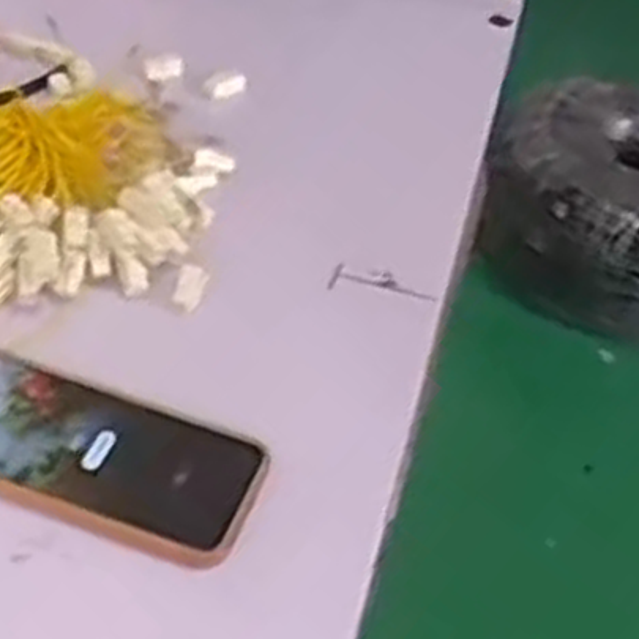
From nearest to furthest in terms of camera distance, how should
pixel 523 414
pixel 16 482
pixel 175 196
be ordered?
1. pixel 16 482
2. pixel 175 196
3. pixel 523 414

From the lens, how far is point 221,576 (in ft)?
1.849

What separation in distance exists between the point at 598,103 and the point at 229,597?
1.450 meters

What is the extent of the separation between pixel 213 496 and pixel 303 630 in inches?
3.08

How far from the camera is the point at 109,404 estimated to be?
2.030 ft

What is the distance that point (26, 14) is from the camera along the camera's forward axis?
1.065 meters

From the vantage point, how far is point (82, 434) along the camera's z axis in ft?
1.981

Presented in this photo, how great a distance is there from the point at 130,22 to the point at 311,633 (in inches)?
26.04

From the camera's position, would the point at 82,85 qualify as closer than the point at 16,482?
No

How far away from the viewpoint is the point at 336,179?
3.478ft

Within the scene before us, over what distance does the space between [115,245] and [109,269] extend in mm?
14

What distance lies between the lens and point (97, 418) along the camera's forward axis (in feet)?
2.004

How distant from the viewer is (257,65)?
104.8cm

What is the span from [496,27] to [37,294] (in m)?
0.474

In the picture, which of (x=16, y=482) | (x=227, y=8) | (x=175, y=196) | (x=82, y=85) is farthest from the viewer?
(x=227, y=8)

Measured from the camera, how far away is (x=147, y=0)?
1042 millimetres

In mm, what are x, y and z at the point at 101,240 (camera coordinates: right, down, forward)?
(-124, -45, 692)

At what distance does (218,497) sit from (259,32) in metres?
0.555

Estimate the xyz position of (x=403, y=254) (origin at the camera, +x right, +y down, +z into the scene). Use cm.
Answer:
(7.2, -5.6, 106.3)

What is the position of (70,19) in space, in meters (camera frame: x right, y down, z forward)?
(-0.219, -0.263, 1.061)

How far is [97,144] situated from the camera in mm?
722

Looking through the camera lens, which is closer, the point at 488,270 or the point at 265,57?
the point at 265,57

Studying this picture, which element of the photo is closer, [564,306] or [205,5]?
[205,5]
